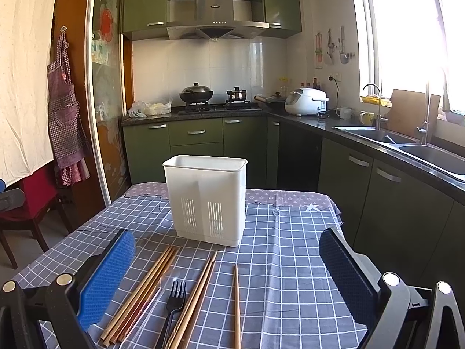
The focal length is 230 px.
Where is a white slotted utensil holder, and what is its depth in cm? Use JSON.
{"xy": [208, 199], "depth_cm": 38.0}
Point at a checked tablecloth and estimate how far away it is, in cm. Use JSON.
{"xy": [285, 276], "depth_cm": 32.5}
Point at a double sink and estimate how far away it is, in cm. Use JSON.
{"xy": [409, 148], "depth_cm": 76.2}
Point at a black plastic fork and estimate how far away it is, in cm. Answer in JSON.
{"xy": [169, 317], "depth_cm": 25.5}
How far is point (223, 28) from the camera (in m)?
1.808
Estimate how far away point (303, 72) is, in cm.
203.1
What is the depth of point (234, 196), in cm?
36.3
